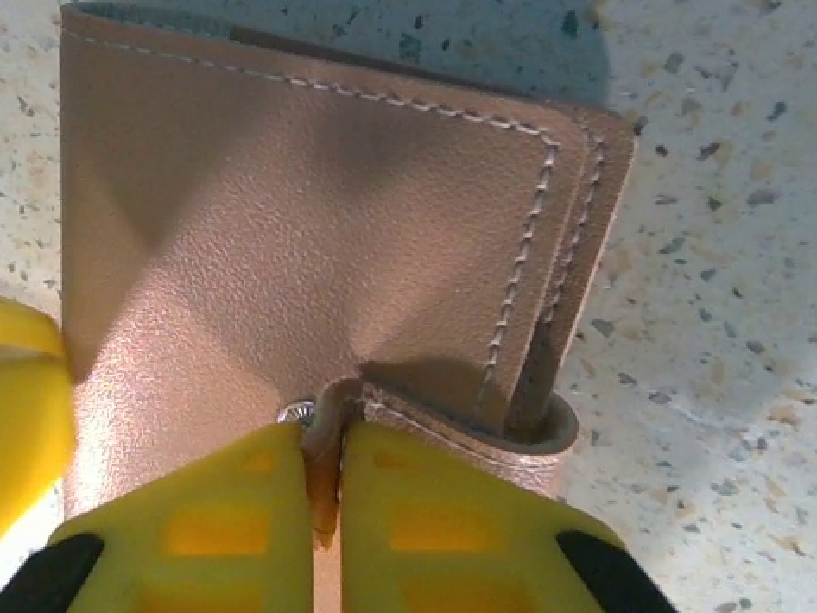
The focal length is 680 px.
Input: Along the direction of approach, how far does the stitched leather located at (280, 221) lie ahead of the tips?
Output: 12 millimetres.
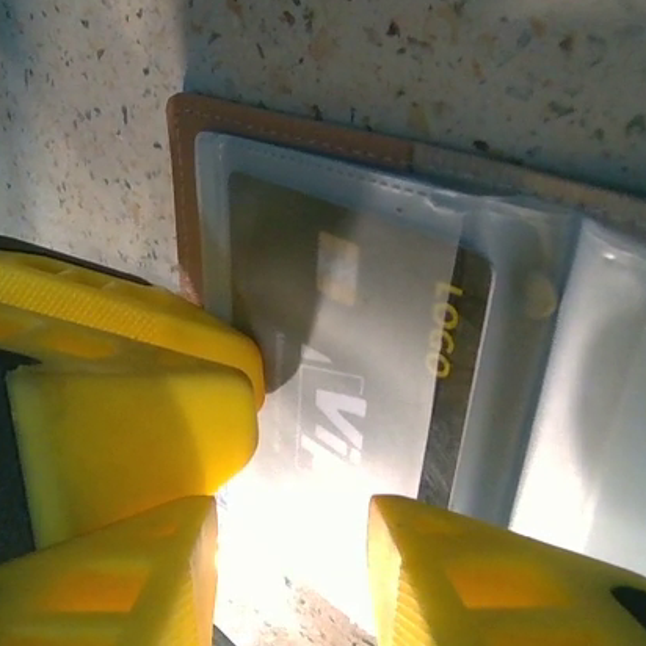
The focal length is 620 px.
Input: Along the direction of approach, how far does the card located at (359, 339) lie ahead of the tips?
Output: 25 millimetres.
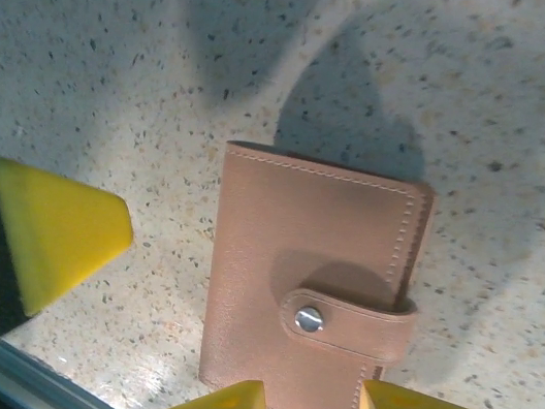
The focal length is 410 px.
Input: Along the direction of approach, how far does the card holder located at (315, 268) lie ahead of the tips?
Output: 55 millimetres.
